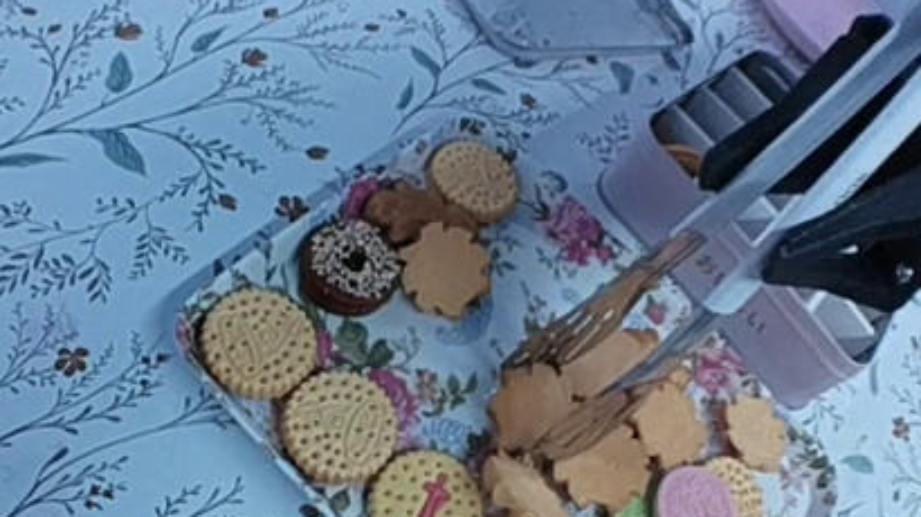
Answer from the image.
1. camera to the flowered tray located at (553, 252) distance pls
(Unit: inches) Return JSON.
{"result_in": 15.3}
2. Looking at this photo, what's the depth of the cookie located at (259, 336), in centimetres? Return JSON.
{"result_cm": 31.6}
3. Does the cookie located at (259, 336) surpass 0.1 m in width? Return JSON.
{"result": false}
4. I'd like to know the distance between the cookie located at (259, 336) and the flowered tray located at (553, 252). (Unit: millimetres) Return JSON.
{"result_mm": 165}
